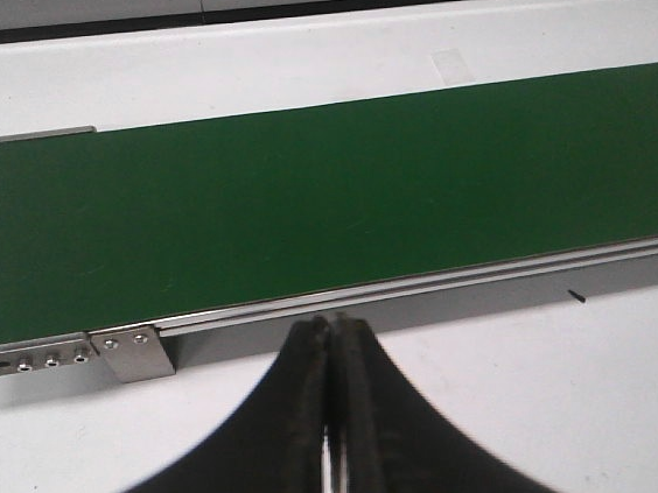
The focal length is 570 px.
distance the surface at (84, 394) and the surface at (338, 415)
Report lengths in cm. Round it.

31 cm

distance the surface at (33, 297) and the surface at (375, 39)
Report lengths in cm. Round it.

39 cm

distance the surface at (33, 223) and the surface at (203, 324)
Report lengths in cm. Round it.

12 cm

Compute the depth of the surface at (33, 223) in camera coordinates. Report lengths in cm. Round it.

35 cm

